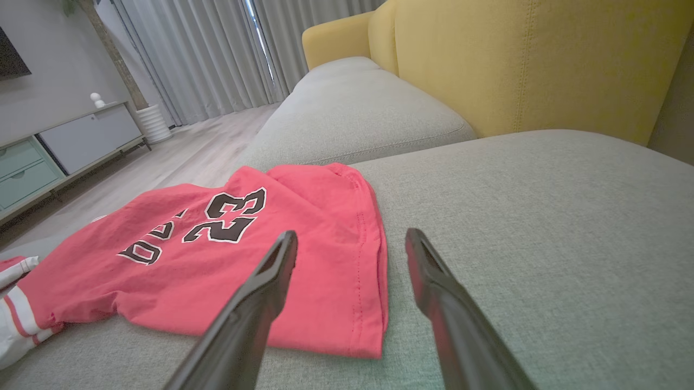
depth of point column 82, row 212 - 160.1 cm
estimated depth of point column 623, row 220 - 19.3 cm
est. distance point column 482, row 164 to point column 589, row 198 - 10.6 cm
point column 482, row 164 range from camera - 30.3 cm
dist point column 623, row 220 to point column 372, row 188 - 20.8 cm
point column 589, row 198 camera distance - 22.1 cm
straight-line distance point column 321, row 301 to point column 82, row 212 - 216.7 cm
